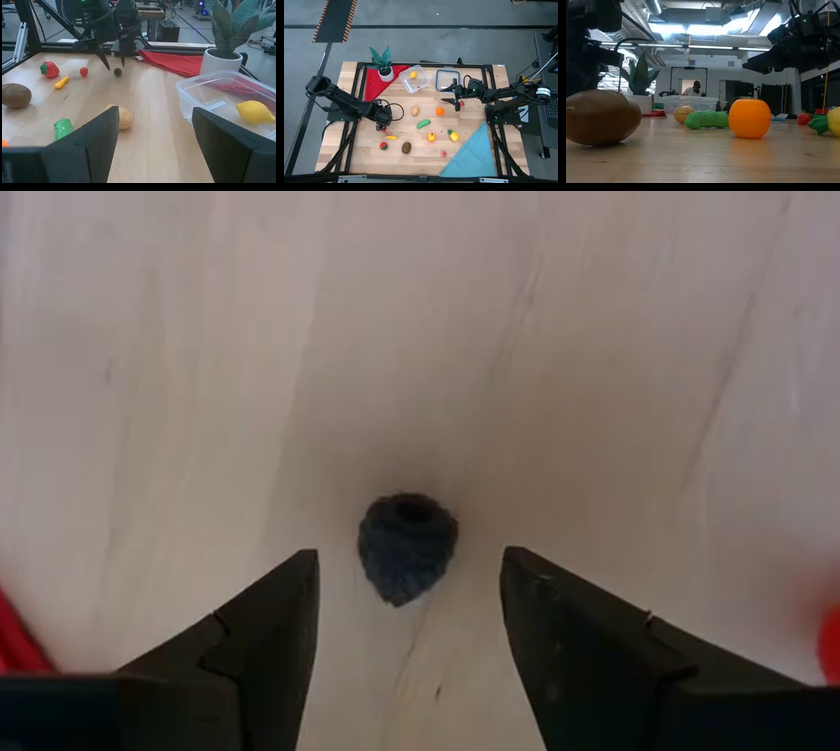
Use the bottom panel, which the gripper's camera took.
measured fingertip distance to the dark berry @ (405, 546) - 0.3 inches
